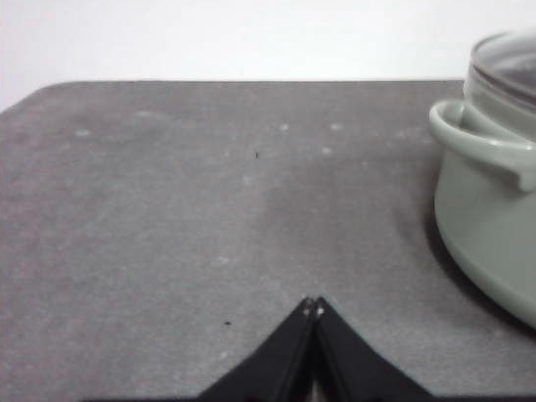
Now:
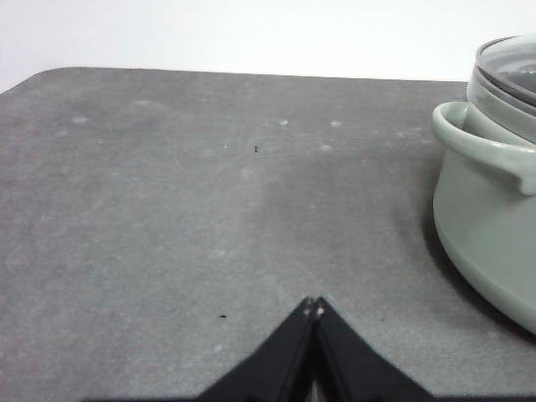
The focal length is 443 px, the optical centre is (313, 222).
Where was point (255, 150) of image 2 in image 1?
[256, 156]
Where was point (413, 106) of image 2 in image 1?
[412, 106]
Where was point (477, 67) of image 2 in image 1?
[472, 65]
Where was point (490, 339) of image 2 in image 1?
[495, 338]
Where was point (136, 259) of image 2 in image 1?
[140, 269]
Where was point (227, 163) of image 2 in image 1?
[228, 171]
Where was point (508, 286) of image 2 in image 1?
[511, 283]
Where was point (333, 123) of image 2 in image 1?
[333, 127]
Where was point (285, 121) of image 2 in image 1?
[285, 127]
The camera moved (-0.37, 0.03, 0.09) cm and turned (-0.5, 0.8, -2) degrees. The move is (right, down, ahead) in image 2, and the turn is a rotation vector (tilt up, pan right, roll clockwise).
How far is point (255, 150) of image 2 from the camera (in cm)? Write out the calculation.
Same point in image 1: (256, 156)
Lens distortion: small
Corrected for the turn = (256, 156) rotated by (0.5, -0.8, 2) degrees = (252, 150)
Shift in x = 252 - 255 = -3 px, too small to triangulate
Depth ~ 47.8 cm
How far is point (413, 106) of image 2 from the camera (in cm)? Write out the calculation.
Same point in image 1: (412, 106)
Lens distortion: small
Corrected for the turn = (412, 106) rotated by (0.5, -0.8, 2) degrees = (410, 106)
Shift in x = 410 - 413 = -3 px, too small to triangulate
Depth ~ 62.2 cm
